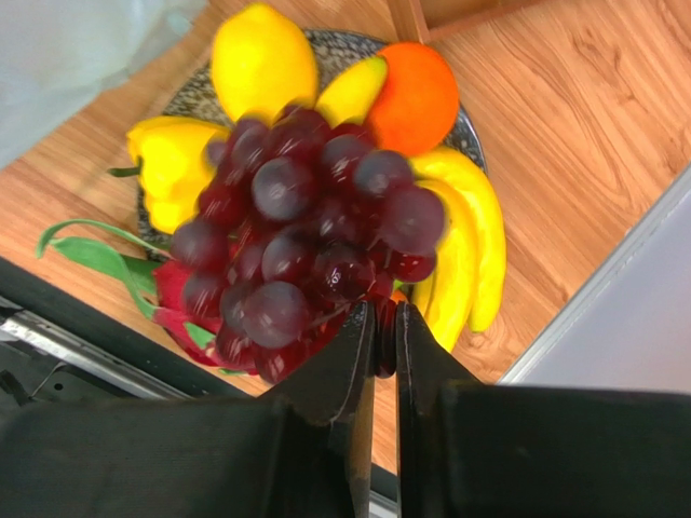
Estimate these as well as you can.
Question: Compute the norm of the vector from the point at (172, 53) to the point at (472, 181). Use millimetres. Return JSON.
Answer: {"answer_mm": 230}

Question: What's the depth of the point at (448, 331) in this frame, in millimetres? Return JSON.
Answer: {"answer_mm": 342}

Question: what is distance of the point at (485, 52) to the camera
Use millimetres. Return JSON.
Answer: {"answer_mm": 368}

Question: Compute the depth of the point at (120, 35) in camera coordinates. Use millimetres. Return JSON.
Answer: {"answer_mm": 275}

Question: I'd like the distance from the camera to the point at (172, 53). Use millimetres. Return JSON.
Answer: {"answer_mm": 332}

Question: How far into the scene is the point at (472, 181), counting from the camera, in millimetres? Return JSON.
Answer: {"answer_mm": 333}

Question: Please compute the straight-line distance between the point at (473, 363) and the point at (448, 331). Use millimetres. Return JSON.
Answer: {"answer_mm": 138}

